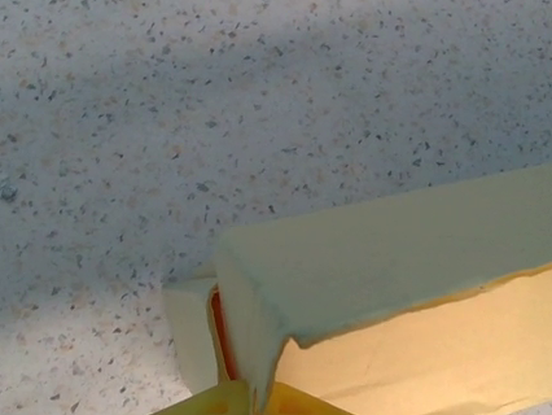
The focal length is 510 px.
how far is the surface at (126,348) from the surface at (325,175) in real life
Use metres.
0.106
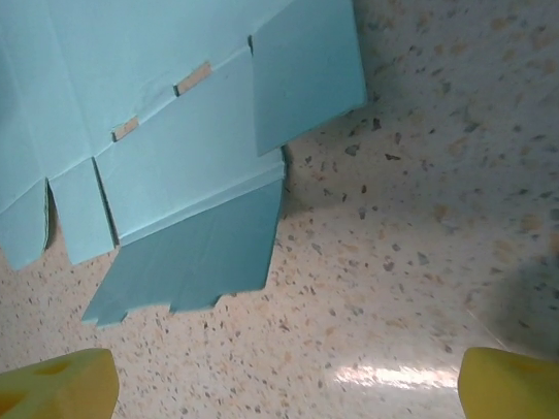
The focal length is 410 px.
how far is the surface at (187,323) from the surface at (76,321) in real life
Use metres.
0.094
